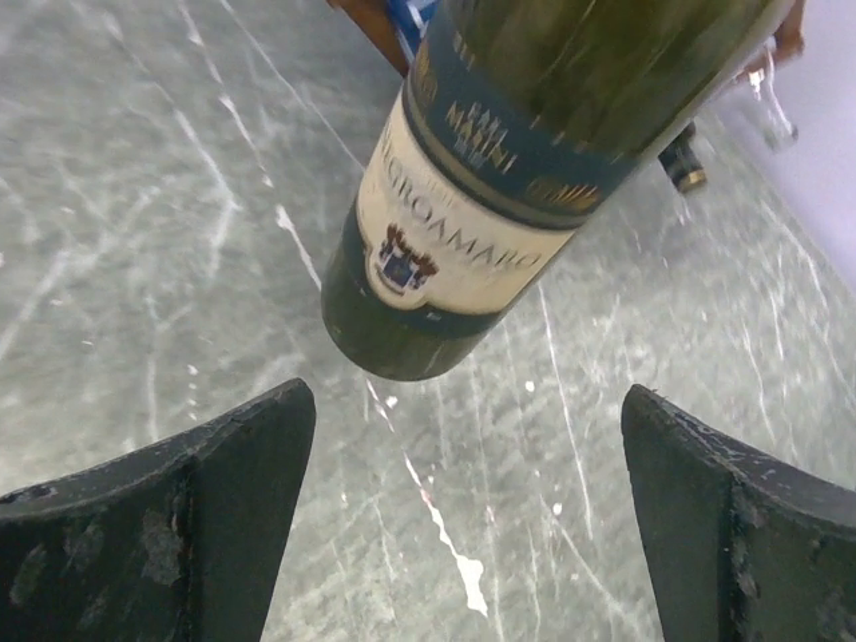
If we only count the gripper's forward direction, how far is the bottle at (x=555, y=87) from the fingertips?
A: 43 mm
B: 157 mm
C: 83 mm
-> A
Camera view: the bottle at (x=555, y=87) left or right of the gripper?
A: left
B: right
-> B
